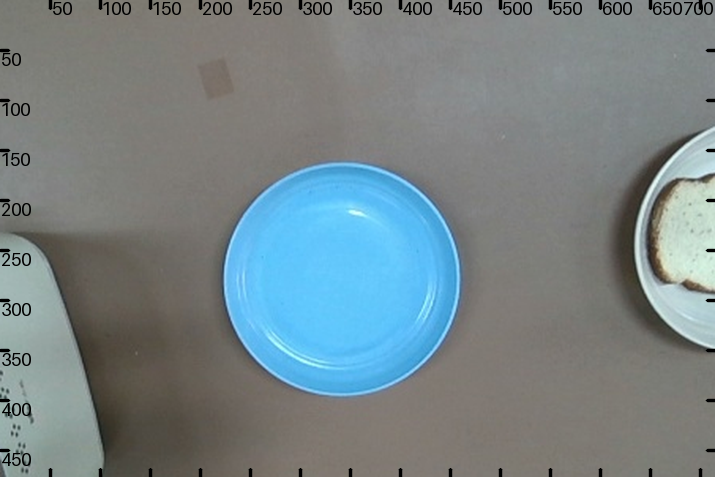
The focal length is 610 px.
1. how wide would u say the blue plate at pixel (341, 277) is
20.1 centimeters or so.
